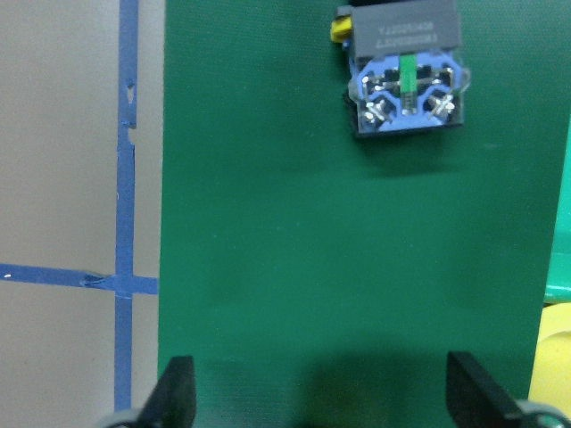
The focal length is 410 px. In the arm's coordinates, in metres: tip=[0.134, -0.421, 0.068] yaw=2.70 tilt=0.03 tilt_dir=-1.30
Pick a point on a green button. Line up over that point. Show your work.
Green button: at (405, 79)
Going straight down, the gripper lands at: (317, 359)
Error right in the picture ≈ 0.028 m
Error up in the picture ≈ 0.102 m
Picture right, in the arm's axes = (cos(yaw), sin(yaw)) = (cos(2.70), sin(2.70)) = (-0.904, 0.427)
Picture up, in the arm's axes = (-sin(yaw), cos(yaw)) = (-0.427, -0.904)
Move = error right × picture right + error up × picture up = 0.028 × (-0.904, 0.427) + 0.102 × (-0.427, -0.904) = (-0.069, -0.080) m
Target = tip + move = (0.134, -0.421) + (-0.069, -0.080) = (0.065, -0.501) m
Distance to move = √((-0.069)² + (-0.080)²) = 0.106 m
Lined up before moving (within 0.02 m)? 0.106 ≥ 0.02, so no
